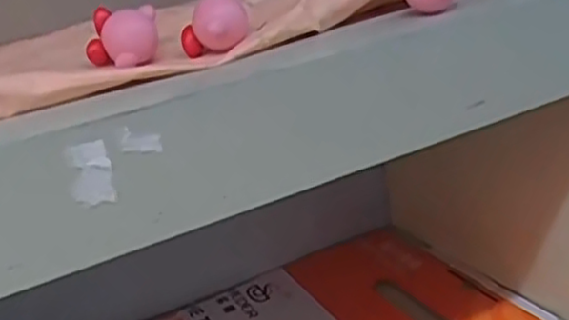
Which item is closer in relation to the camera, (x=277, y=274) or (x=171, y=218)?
(x=171, y=218)

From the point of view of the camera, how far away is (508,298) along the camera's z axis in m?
0.577

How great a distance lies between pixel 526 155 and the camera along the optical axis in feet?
1.775

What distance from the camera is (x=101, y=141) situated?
0.939ft

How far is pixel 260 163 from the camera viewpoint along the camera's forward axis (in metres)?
0.333

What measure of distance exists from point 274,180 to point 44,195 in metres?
0.107

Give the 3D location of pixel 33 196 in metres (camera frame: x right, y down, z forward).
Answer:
(-0.099, 0.015, 0.283)

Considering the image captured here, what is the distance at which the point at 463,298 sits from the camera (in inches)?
22.98

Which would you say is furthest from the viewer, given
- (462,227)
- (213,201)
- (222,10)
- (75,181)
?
(462,227)

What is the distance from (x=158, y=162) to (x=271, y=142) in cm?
5.6

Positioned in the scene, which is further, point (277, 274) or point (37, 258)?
point (277, 274)

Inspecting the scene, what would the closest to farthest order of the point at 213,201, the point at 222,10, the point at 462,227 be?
the point at 213,201
the point at 222,10
the point at 462,227

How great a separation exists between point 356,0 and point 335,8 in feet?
0.050

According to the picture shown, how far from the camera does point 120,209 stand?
29.7cm

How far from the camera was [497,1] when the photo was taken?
1.356 feet

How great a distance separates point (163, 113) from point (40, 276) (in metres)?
0.083

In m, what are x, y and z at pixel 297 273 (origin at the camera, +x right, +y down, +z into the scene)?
(0.012, 0.107, 0.663)

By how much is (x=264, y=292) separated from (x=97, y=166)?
381 millimetres

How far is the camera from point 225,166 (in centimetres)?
31.9

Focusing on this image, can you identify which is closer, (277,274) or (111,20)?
(111,20)

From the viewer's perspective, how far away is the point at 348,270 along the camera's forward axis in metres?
0.654

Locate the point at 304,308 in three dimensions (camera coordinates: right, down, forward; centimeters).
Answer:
(1.7, 12.9, 61.4)

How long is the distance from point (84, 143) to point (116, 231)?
40 mm
